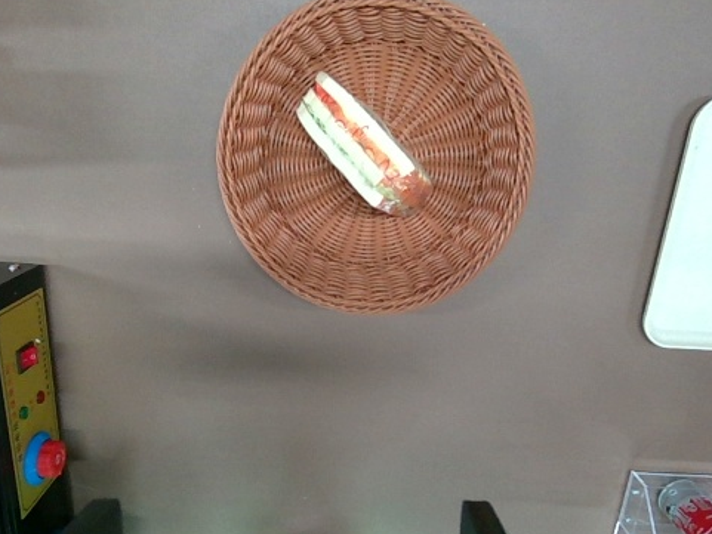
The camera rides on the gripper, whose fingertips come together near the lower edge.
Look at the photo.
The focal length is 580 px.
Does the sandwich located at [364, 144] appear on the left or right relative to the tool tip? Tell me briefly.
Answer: The answer is right.
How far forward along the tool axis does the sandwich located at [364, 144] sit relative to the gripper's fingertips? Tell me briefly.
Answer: 0.344 m or so.
